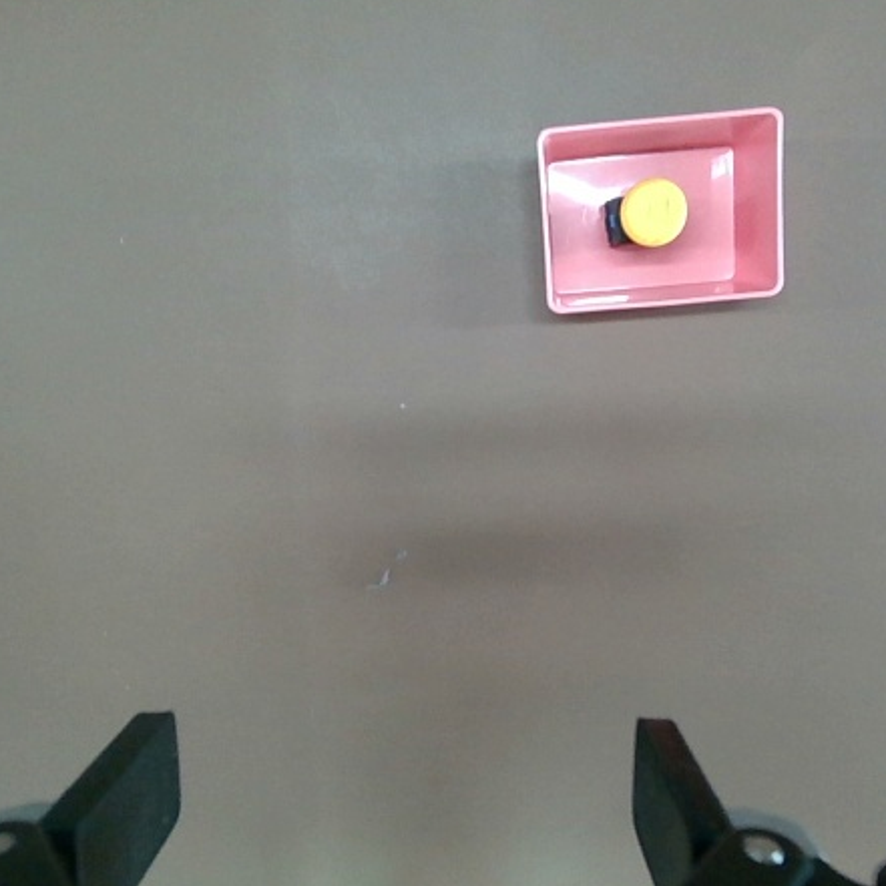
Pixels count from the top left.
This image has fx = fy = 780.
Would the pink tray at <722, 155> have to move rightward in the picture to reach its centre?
No.

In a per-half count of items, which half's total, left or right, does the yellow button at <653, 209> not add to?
Left.

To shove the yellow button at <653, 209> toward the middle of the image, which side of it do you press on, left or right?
Right.

